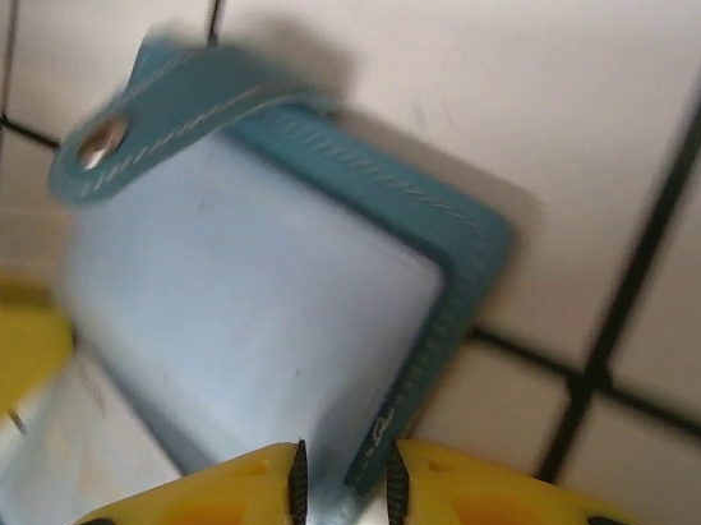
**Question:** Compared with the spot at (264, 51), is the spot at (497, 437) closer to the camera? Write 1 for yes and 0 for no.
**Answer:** 1

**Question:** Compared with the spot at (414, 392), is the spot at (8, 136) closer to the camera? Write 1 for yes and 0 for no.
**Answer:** 0

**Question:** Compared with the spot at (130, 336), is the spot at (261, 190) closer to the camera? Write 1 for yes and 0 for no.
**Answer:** 1

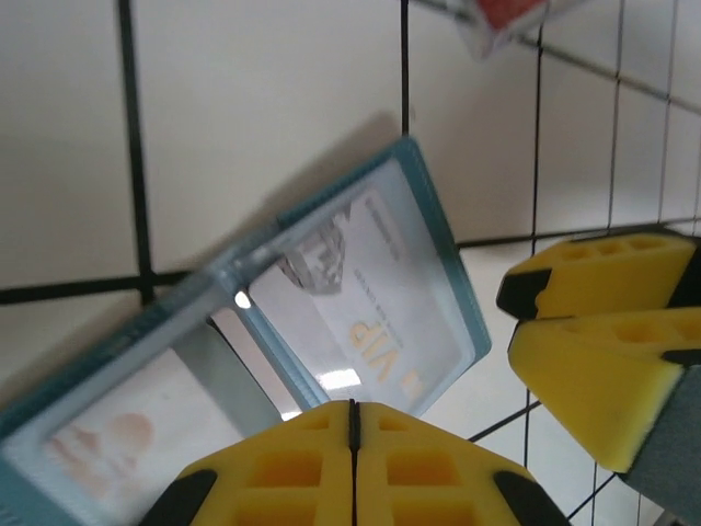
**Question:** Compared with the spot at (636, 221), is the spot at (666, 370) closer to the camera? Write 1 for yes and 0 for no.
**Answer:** 1

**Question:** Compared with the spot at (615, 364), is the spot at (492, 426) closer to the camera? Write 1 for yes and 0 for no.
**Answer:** 0

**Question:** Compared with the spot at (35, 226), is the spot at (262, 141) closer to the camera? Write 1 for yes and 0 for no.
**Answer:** 0

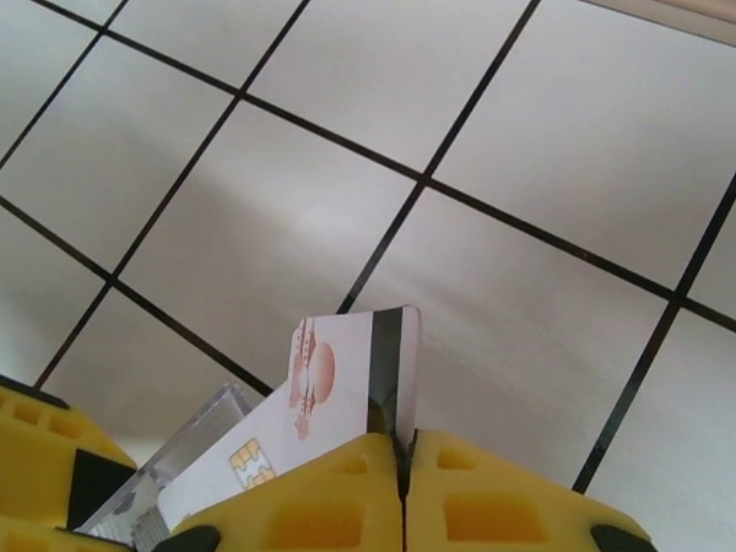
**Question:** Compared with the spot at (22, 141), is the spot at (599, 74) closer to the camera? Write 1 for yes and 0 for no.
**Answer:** 1

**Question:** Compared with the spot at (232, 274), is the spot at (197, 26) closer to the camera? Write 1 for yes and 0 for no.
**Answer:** 0

